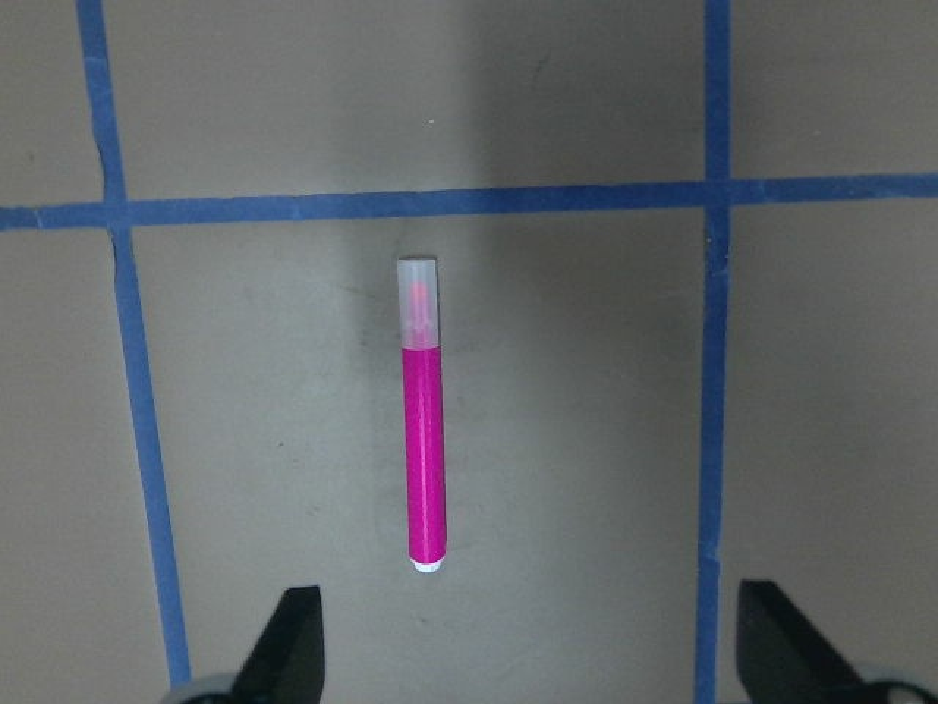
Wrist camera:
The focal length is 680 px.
The length of the pink pen is about 133 millimeters.
The span of the pink pen from edge to edge is 15 millimeters.
The distance between the lens and the pink pen is 272 millimeters.
